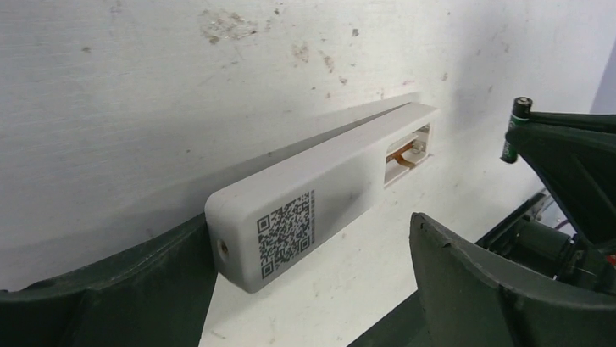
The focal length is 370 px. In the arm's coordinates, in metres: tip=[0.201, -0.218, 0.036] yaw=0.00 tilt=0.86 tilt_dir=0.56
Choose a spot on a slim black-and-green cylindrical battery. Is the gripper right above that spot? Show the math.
Slim black-and-green cylindrical battery: pixel (524, 103)
Where the gripper would land: (315, 217)
Offset right in the image ≈ 0.141 m
Offset up in the image ≈ 0.024 m
Image right, in the arm's axes = (cos(yaw), sin(yaw)) = (cos(0.00), sin(0.00)) = (1.000, 0.000)
Image up, in the arm's axes = (-sin(yaw), cos(yaw)) = (0.000, 1.000)
Move = offset right × image right + offset up × image up = 0.141 × (1.000, 0.000) + 0.024 × (0.000, 1.000) = (0.141, 0.024) m
Goal = tip + move = (0.201, -0.218) + (0.141, 0.024) = (0.342, -0.194) m
Distance to move = √(0.141² + 0.024²) = 0.143 m
Lined up (within 0.02 m)? 0.143 ≥ 0.02, so no
